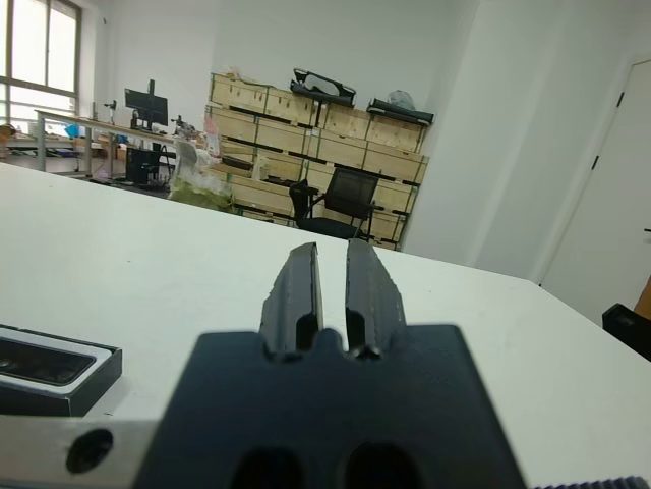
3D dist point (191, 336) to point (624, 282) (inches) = 99.8
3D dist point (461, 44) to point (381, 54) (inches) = 29.3
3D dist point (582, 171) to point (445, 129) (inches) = 45.1
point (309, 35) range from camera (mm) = 2838
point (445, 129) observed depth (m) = 2.491
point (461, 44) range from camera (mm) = 2394
